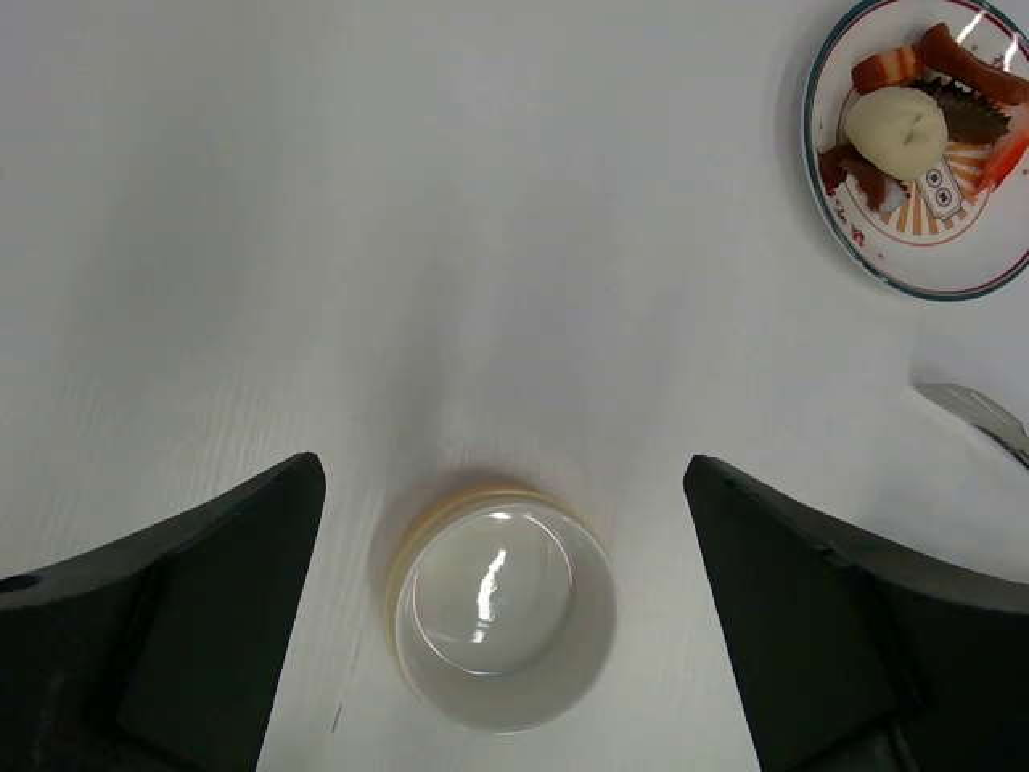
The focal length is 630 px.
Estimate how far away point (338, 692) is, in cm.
32.6
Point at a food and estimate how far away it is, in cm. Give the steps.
Pixel: (894, 68)
Edge pixels: (852, 80), (922, 60)
Span in the image = sqrt((922 - 852)^2 + (80 - 60)^2) = 73 px
Actual span: about 4.6 cm
Distance from the camera = focal length * actual span / span in the image = 630 * 4.6 / 73 = 39.7 cm
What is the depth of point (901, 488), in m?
0.41
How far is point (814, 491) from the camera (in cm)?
39.0
